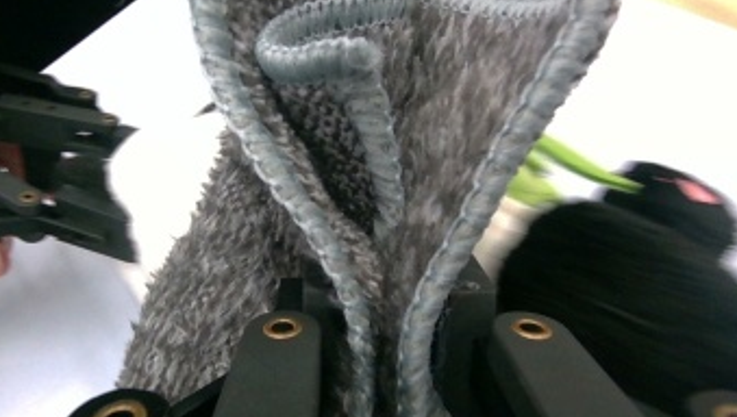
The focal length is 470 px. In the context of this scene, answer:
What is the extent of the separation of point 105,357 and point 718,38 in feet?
1.286

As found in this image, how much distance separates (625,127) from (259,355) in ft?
0.848

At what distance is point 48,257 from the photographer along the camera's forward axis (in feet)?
0.990

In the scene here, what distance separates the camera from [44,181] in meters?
0.215

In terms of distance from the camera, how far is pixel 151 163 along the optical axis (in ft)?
0.548

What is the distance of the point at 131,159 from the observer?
169mm

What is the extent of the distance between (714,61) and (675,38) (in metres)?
0.026

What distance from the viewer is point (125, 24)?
40.3cm

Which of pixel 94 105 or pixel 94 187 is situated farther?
pixel 94 105

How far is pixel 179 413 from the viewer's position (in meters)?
0.061

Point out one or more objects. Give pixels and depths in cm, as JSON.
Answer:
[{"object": "green strip", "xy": [572, 163], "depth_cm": 25.8}]

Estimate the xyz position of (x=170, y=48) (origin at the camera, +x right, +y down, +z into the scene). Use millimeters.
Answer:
(-160, -129, 376)

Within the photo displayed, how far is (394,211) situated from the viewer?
87 millimetres

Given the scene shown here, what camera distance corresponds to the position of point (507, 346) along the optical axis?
6.8 cm

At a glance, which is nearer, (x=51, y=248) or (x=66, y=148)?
(x=66, y=148)

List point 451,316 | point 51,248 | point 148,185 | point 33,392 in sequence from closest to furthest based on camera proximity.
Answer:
point 451,316, point 148,185, point 33,392, point 51,248

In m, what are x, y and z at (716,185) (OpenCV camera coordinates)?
(0.168, -0.011, 0.238)
